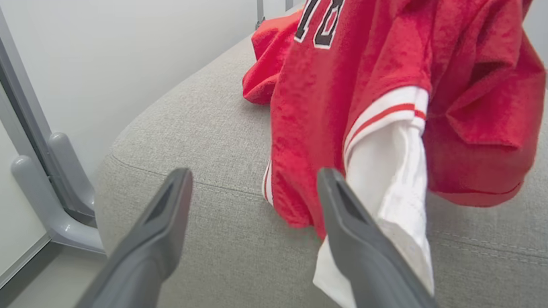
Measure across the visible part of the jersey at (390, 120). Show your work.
Real size ≈ 15.7 cm
Opposite edges: (270, 120), (541, 120)
Size in the image = 541 - 270 = 271 px
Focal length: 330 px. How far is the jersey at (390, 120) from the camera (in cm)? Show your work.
Distance from the camera = focal length · real size / size in the image = 330 · 15.7 / 271 = 19.1 cm
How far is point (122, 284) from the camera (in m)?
0.070
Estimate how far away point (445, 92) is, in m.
0.166
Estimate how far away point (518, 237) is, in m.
0.239
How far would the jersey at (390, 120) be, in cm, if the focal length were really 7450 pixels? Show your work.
Distance from the camera = focal length · real size / size in the image = 7450 · 15.7 / 271 = 431.6 cm
